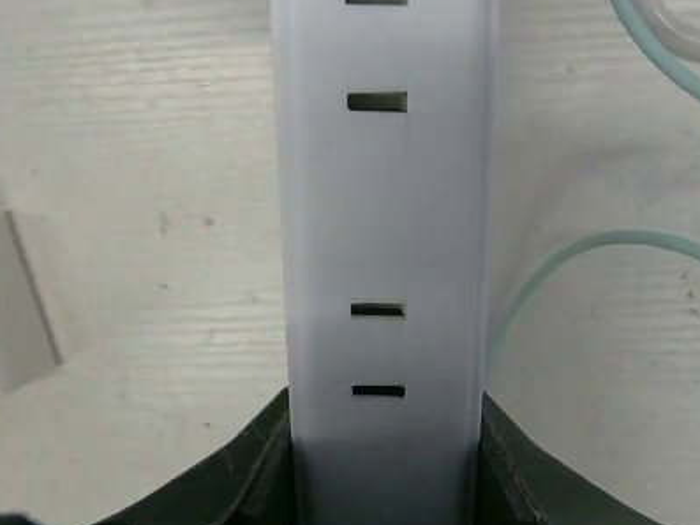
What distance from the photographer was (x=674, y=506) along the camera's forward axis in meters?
0.194

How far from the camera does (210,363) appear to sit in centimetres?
22.6

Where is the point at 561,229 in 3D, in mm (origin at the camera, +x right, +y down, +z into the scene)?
(58, -9, 188)

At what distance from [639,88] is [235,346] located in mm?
139

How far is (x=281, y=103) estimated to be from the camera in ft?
0.306

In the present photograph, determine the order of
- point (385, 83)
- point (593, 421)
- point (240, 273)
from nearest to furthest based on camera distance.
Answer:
point (385, 83) → point (593, 421) → point (240, 273)

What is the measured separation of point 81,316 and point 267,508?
6.57 inches

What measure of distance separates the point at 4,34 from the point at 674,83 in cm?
19.4

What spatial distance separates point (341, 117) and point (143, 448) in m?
0.184

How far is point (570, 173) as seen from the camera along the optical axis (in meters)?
0.185

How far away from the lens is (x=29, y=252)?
0.236 metres

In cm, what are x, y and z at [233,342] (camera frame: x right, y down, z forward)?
(-3.7, 2.6, 22.2)

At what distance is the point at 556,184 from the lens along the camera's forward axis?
0.610 feet

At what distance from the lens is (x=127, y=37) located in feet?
0.694

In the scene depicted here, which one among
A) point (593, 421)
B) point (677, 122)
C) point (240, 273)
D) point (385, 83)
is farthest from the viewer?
point (240, 273)

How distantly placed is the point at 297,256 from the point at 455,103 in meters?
0.030

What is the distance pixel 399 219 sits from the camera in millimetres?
95

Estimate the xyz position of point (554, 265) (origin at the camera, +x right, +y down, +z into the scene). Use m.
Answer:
(0.057, 0.001, 0.190)

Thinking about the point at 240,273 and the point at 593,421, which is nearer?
the point at 593,421

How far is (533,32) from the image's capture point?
0.593 ft

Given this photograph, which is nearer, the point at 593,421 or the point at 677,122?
the point at 677,122

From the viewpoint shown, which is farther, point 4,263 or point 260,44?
point 4,263

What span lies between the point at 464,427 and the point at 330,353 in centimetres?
2.3
